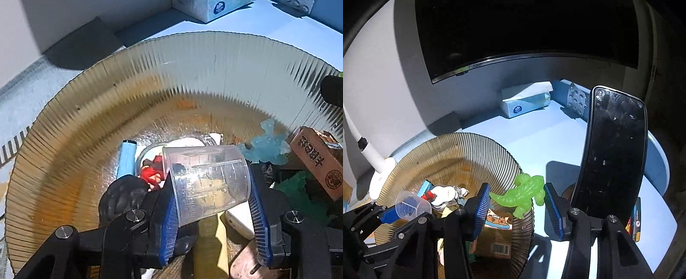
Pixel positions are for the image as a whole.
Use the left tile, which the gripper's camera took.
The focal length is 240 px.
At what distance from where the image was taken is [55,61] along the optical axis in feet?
0.994

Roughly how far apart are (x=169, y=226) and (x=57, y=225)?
0.353 feet

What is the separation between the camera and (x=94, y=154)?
0.663 feet

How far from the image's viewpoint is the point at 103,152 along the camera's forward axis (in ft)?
0.687

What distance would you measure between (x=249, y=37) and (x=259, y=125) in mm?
84

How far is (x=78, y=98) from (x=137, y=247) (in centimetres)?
14.2

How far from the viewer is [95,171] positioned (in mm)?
200

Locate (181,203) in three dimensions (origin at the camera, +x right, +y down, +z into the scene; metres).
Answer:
(0.004, 0.030, 0.109)

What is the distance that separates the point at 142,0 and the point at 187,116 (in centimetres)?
23.0

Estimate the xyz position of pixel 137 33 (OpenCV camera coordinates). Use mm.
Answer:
(-55, -157, 335)

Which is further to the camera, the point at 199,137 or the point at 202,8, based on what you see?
the point at 202,8

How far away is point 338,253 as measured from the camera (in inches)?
2.34

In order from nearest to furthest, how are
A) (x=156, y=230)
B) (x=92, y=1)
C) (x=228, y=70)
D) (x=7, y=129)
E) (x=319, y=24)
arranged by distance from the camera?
(x=156, y=230) → (x=228, y=70) → (x=7, y=129) → (x=92, y=1) → (x=319, y=24)

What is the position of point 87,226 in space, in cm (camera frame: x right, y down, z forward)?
(-6.8, 6.9, 17.4)

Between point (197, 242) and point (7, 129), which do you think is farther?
point (7, 129)

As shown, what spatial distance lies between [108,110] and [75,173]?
64 millimetres

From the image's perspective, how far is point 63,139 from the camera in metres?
0.176

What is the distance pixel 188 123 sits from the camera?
0.231 meters

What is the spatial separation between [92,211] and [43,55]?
0.776ft

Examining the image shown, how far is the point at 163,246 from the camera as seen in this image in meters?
0.076

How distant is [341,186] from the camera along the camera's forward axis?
0.388ft

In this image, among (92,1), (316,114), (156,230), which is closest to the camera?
(156,230)

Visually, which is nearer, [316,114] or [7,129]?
[316,114]
